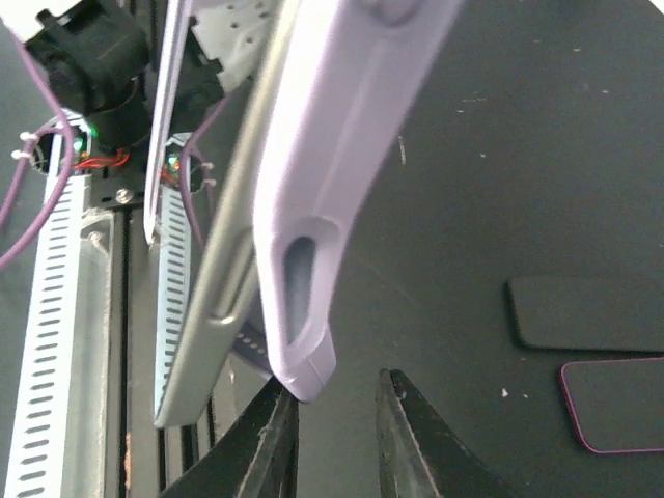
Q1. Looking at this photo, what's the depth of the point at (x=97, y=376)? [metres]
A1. 0.339 m, roughly.

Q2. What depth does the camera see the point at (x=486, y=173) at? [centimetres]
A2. The depth is 45.3 cm.

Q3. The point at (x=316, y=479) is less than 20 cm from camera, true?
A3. Nope.

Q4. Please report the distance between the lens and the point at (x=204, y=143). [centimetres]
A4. Around 46.5 cm.

